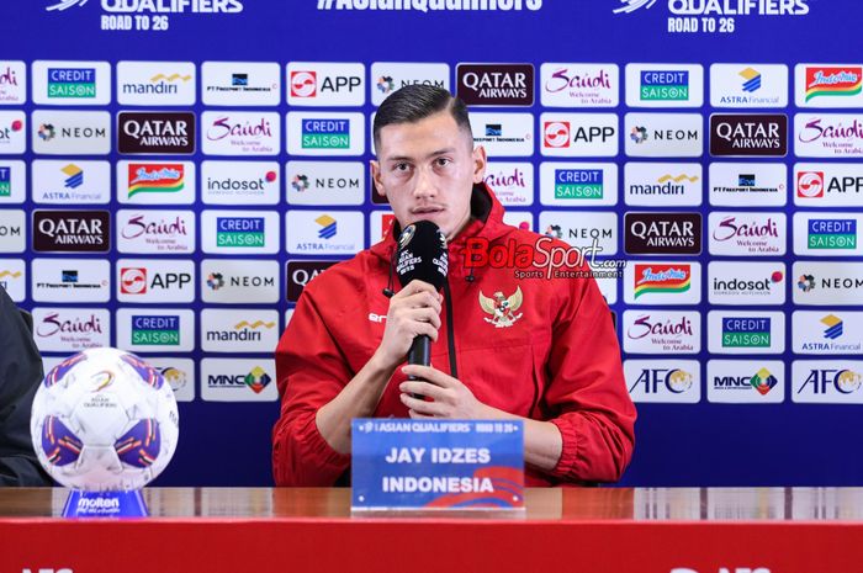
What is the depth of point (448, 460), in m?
6.907
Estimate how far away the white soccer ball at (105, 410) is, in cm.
688.9
